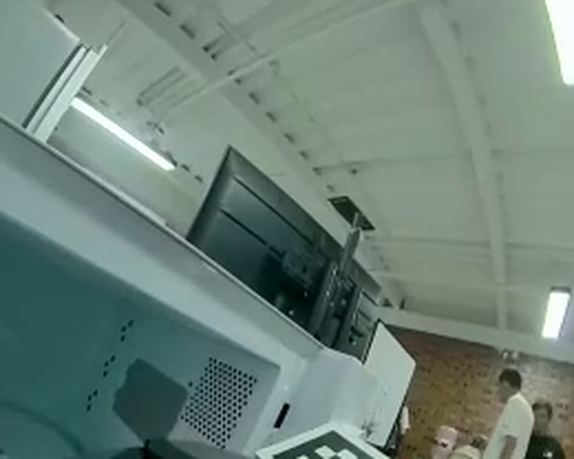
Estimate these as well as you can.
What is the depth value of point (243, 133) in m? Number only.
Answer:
2.93
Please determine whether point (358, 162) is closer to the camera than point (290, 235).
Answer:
No
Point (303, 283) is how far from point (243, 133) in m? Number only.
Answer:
1.92
